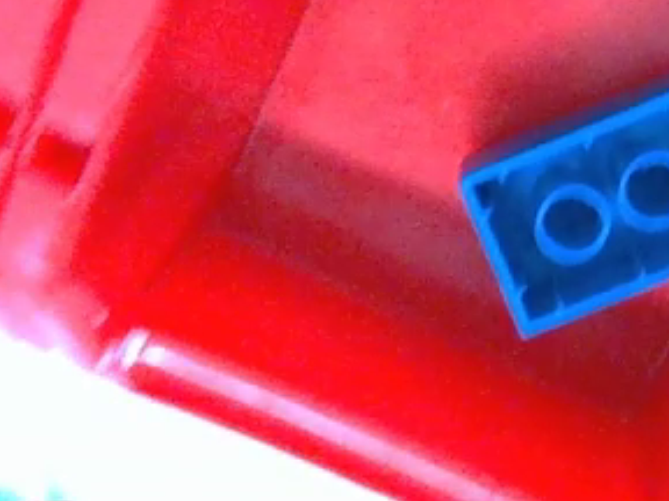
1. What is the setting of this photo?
Inside a red plastic container
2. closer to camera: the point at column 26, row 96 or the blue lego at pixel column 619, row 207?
point at column 26, row 96
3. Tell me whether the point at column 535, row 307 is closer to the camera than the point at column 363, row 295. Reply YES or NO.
YES
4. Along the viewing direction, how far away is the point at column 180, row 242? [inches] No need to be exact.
7
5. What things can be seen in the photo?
A blue toy brick and a red plastic container
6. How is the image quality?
The image is grainy and a bit soft, with an overexposed white area at the lower left.
